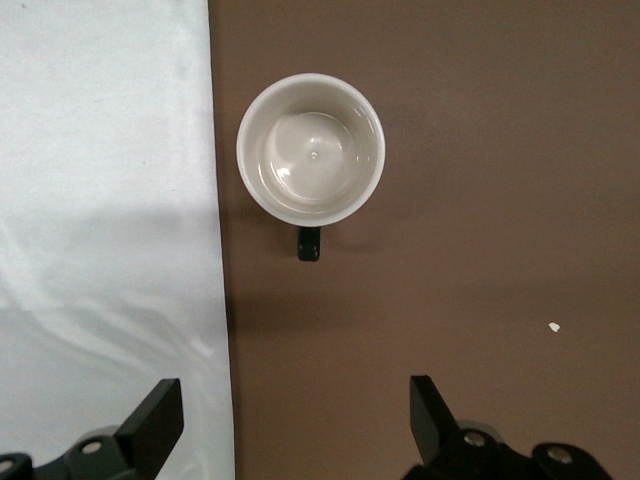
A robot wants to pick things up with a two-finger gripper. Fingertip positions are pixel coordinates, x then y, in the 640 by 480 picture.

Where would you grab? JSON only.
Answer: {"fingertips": [[335, 146], [407, 126]]}

